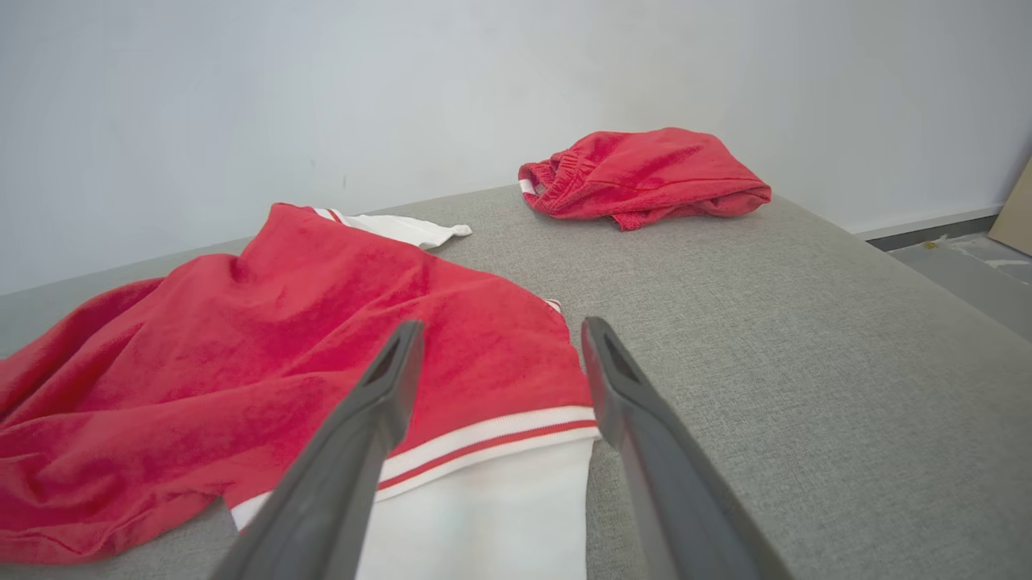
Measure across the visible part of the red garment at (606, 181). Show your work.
True size ≈ 20.2 cm
Opposite edges: (521, 186), (752, 173)
Apparent size = √((752 - 521)² + (186 - 173)²) = 231 px
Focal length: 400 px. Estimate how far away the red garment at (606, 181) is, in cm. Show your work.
Depth = focal length · true size / apparent size = 400 · 20.2 / 231 = 35.0 cm
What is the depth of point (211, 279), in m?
0.24
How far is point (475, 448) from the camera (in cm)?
17.8
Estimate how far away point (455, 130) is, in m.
0.59
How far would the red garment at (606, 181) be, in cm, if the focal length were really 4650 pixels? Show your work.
Depth = focal length · true size / apparent size = 4650 · 20.2 / 231 = 406.6 cm
